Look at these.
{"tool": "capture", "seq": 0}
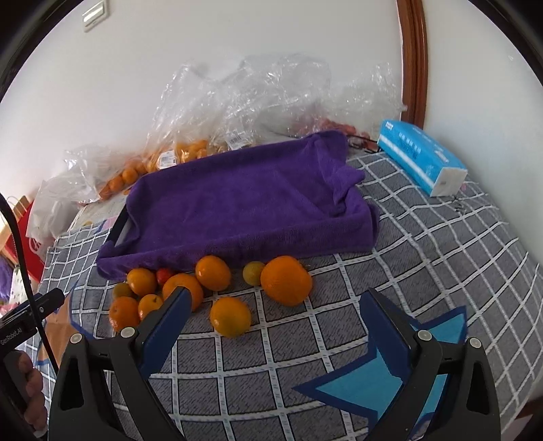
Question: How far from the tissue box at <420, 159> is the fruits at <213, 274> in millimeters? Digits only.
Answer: 307

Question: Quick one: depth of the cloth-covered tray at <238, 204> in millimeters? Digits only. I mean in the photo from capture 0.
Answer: 277

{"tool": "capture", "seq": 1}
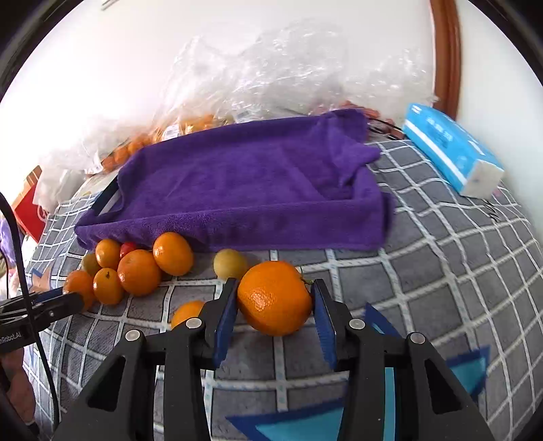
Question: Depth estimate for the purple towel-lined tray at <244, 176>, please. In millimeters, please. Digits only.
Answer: 231

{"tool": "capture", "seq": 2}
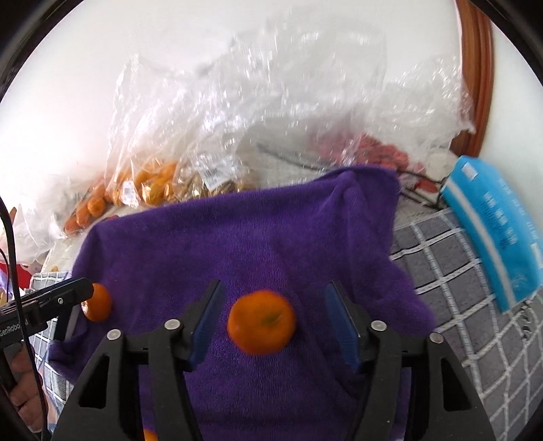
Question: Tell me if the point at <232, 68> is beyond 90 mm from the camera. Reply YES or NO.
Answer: YES

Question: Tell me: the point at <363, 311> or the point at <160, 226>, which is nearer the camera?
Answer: point at <363, 311>

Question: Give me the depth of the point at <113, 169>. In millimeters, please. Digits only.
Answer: 261

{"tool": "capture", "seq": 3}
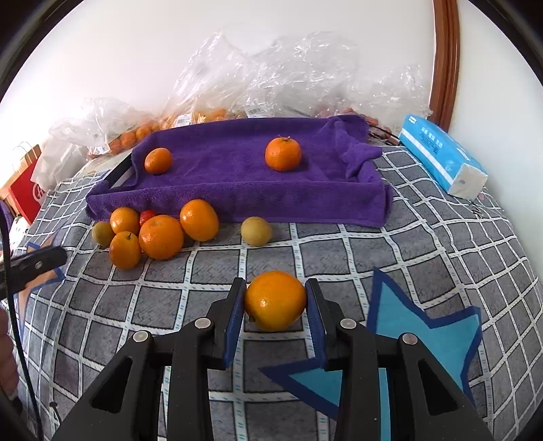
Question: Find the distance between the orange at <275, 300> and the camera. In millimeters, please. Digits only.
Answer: 99

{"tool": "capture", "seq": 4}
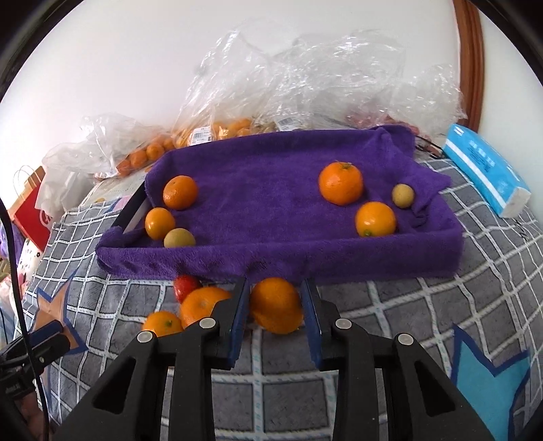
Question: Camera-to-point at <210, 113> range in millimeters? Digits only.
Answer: 323

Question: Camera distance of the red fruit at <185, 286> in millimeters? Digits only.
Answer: 133

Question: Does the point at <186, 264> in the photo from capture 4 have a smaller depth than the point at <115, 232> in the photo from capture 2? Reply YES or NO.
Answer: YES

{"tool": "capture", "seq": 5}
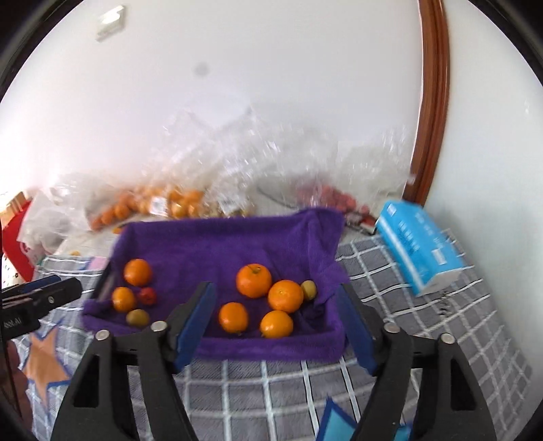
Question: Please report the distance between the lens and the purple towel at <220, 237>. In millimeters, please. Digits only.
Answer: 333

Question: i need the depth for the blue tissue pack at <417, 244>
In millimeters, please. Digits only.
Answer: 239

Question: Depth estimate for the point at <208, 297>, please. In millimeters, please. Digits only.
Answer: 96

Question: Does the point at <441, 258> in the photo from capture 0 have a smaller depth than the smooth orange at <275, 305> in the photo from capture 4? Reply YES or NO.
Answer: NO

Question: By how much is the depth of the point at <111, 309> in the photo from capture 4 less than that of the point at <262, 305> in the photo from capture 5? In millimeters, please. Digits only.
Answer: 101

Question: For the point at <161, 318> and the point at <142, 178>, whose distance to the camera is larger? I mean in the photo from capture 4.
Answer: point at <142, 178>

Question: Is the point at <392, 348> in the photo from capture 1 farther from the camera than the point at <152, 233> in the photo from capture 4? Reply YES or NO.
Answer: NO

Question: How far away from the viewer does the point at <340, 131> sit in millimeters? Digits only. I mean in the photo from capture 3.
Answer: 264

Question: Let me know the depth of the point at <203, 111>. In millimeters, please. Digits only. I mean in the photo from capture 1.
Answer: 347

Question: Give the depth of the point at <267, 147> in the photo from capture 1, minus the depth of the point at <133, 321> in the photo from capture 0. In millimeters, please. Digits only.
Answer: 119

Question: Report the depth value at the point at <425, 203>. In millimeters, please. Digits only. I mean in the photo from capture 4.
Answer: 156

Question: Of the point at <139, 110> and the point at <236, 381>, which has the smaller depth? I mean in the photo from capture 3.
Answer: point at <236, 381>

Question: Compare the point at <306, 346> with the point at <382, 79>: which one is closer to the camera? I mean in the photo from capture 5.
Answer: point at <306, 346>

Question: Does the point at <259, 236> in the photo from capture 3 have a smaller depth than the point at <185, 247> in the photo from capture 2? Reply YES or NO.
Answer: YES

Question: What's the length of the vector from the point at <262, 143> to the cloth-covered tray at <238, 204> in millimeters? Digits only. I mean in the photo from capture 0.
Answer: 151

